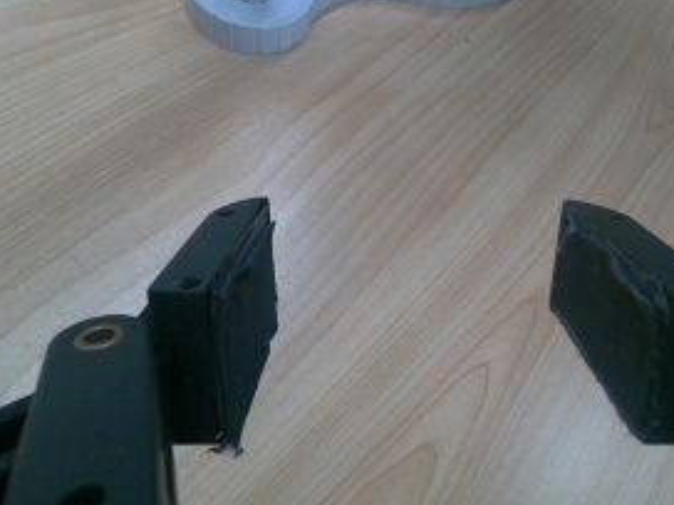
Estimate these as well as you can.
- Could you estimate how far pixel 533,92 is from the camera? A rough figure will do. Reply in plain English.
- I'd say 28 cm.
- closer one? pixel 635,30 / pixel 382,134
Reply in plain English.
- That would be pixel 382,134.
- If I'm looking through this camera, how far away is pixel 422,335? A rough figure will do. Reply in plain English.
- That's 21 cm.
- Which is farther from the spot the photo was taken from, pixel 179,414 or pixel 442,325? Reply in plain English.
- I'd go with pixel 442,325.
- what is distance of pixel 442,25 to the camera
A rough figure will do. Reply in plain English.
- Pixel 442,25 sits about 29 cm away.
